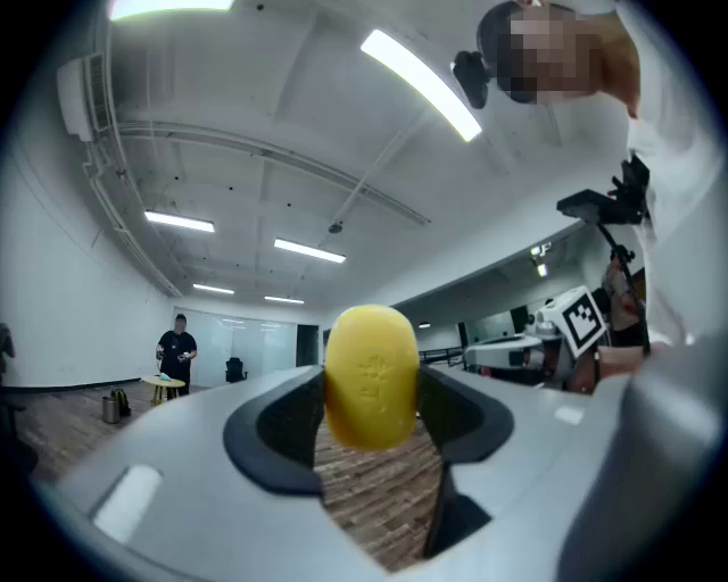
Depth to the spot at (514,288), please.
a) 9.9 feet
b) 5.0 feet
c) 19.6 feet
d) 38.9 feet
=> c)
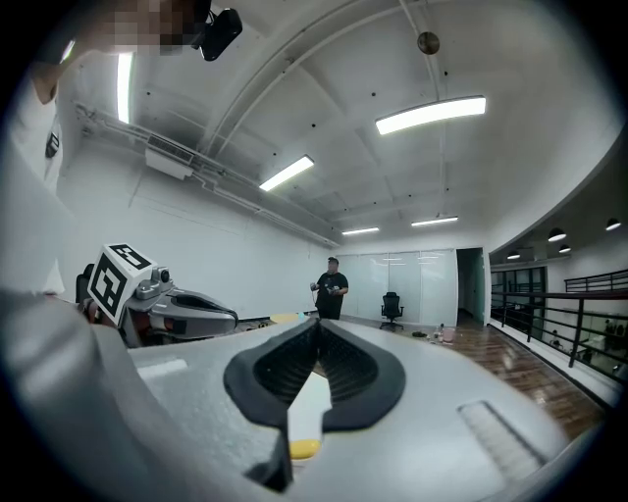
Depth to the spot at (383,302), please.
a) 15.1 feet
b) 24.4 feet
=> a)
